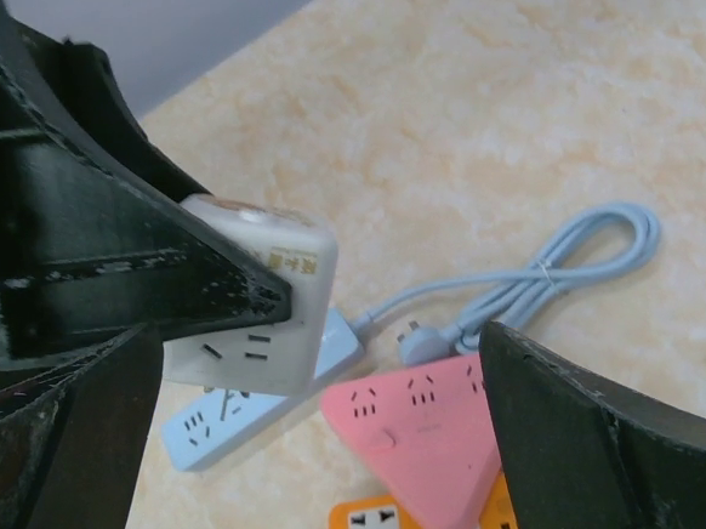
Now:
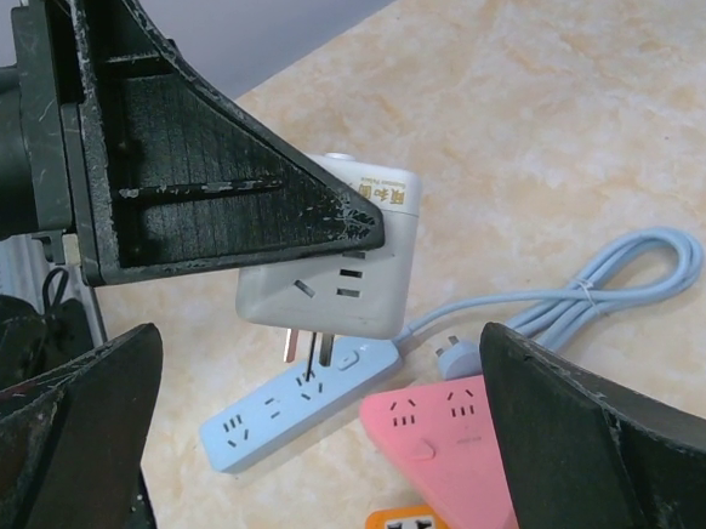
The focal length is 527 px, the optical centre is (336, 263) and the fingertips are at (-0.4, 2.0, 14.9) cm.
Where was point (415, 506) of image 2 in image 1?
[378, 496]
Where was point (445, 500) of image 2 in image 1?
[406, 490]
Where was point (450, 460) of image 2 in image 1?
[410, 449]
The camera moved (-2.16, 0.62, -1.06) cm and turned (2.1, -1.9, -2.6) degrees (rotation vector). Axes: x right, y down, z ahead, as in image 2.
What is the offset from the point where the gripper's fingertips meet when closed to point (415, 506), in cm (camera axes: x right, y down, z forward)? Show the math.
Match in image 1: (378, 496)
Lens distortion: small
With the camera's turn undone = (378, 496) rotated by (-2.1, 1.9, 2.6) degrees = (385, 522)
Shift in x = 385 − 415 = -30 px
Pixels from centre = 385 − 336 = 49 px
Depth = (focal length × move right − pixels from centre × move ahead) / shift = (527 × (-2.16) − 49 × (-1.06)) / (-30) = (-1138.32 − (-51.94)) / (-30) = -1086.38 / (-30) = 36.2 cm
Right of the camera ≈ 5.5 cm
Down from the camera ≈ 16.9 cm
From the fingertips = (right, down, depth) − fingertips = (5.5, 16.9, 36.2) − (-0.4, 2.0, 14.9) = (5.9, 14.9, 21.3) cm
Would the fingertips close on that exact spot? no
